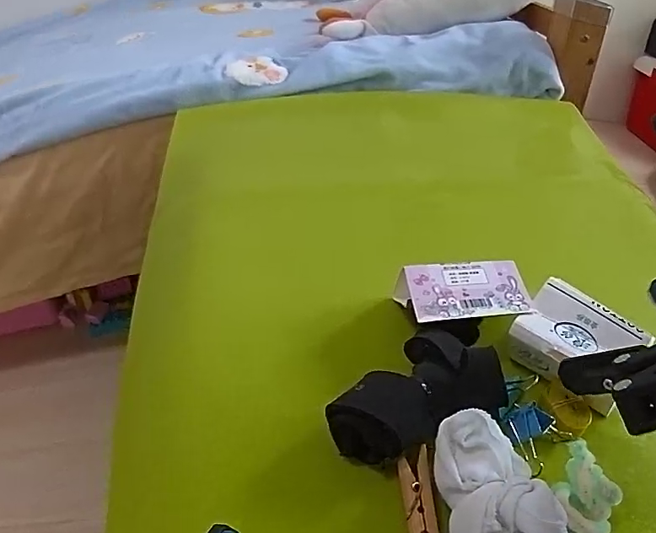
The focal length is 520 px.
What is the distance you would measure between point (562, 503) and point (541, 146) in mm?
429

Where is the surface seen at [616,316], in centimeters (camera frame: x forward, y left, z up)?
(23.8, -14.8, -2.2)

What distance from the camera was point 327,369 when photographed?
0.883ft

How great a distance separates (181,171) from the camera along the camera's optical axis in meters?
0.476

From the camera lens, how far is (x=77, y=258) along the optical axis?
70.7 centimetres

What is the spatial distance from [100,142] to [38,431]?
0.444 meters

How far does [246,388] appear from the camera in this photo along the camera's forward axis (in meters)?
0.262

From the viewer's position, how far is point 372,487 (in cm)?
21.2

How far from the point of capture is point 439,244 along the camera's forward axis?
14.17 inches

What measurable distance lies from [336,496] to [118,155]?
56.5 centimetres

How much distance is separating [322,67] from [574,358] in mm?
527

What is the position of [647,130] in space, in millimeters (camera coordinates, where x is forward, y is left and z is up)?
(1563, -1081, 550)

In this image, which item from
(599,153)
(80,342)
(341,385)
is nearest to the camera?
(341,385)

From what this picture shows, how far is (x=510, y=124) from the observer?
1.827 feet

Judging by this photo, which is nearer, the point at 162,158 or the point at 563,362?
the point at 563,362

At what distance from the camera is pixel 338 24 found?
2.264ft

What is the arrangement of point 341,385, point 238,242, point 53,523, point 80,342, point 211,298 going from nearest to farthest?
point 341,385
point 211,298
point 238,242
point 53,523
point 80,342

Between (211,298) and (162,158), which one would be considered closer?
(211,298)

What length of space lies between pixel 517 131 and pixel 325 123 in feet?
0.681

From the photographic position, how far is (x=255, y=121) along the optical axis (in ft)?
1.800

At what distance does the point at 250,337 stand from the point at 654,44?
1887mm

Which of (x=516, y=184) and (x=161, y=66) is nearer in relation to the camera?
(x=516, y=184)

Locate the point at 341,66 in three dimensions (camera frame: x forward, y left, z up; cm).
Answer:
(62.6, -0.4, 25.4)
